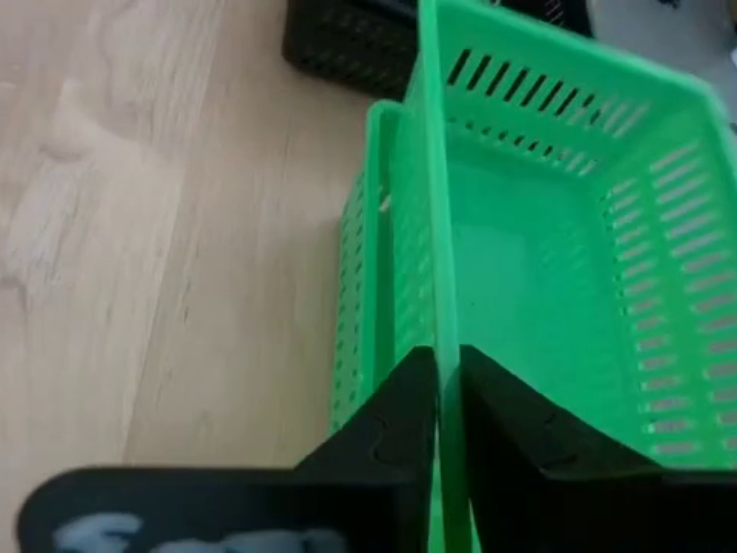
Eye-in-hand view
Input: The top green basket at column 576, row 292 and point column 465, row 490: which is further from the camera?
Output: The top green basket at column 576, row 292
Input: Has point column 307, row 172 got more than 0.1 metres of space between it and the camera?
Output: Yes
